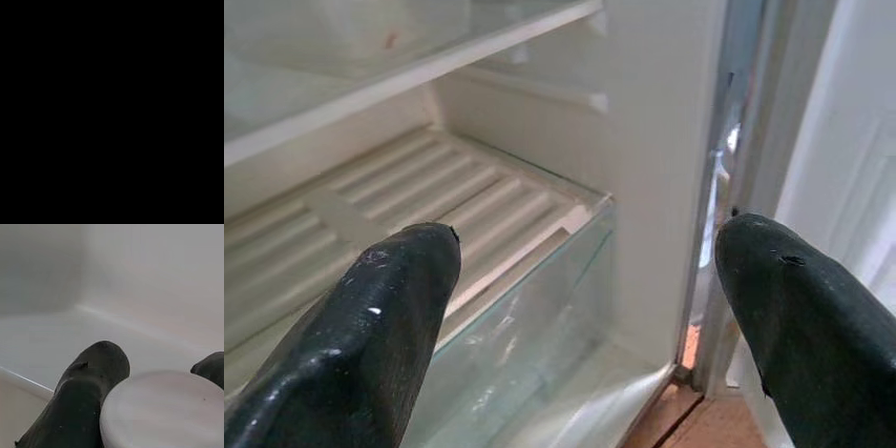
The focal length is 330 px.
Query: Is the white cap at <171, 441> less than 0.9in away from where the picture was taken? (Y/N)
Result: N
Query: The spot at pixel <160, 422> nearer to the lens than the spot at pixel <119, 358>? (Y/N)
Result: Y
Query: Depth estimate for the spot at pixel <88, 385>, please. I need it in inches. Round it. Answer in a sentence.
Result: The spot at pixel <88, 385> lies at roughly 3in from the camera.
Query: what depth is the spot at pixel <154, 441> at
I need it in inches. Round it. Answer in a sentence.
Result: The camera is separated from the spot at pixel <154, 441> by 2in.
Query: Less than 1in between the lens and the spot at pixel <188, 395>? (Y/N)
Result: N
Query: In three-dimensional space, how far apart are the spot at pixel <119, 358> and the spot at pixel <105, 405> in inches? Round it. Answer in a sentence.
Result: From the spot at pixel <119, 358> to the spot at pixel <105, 405> it is 1in.
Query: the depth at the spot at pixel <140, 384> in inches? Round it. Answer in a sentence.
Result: By my estimate, the spot at pixel <140, 384> is 3in from the camera.
